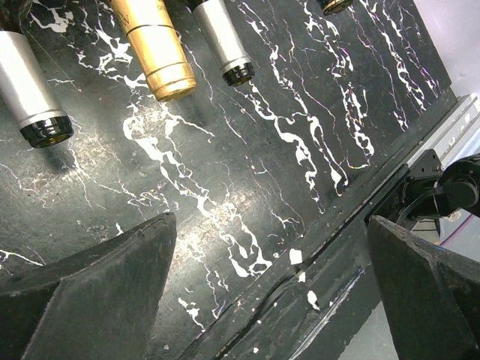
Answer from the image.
Robot, how far forward along the tool axis is the silver-capped necks at x=19, y=86 from your fingertips? Say it as you would aloud.
Answer:
four inches
Relative to my gripper, is the silver-capped necks at x=19, y=86 on the left or the right?
Answer:
left
